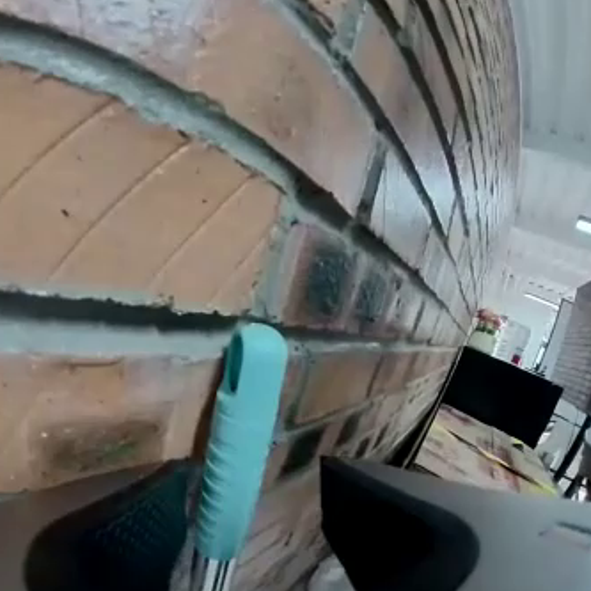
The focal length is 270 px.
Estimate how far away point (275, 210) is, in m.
0.09
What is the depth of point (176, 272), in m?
0.08
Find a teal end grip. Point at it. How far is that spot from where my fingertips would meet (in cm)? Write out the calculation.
Where the fingertips would meet: at (276, 450), depth ≈ 11.0 cm
Teal end grip: at (249, 391), depth ≈ 8.9 cm
Ahead = object depth - fingertip depth = 8.9 - 11.0 = -2.1 cm
Right of the fingertips ≈ -1.1 cm
Down from the fingertips ≈ -3.2 cm
Distance = √(ahead² + right² + down²) = √((-2.1)² + (-1.1)² + (-3.2)²) = 4.0 cm
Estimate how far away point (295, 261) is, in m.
0.11
